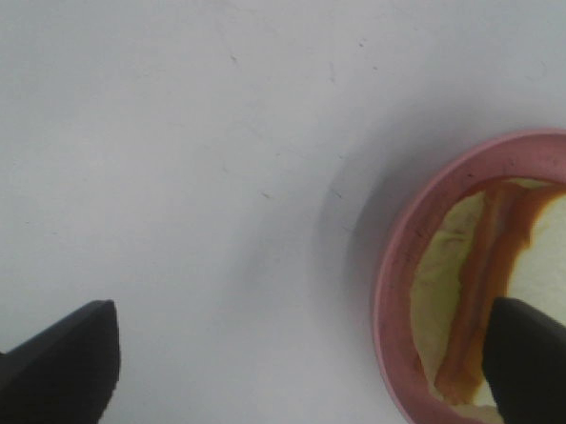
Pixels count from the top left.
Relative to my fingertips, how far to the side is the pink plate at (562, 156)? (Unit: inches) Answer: 6.3 in to the right
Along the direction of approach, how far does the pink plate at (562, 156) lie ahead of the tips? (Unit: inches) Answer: about 6.9 in
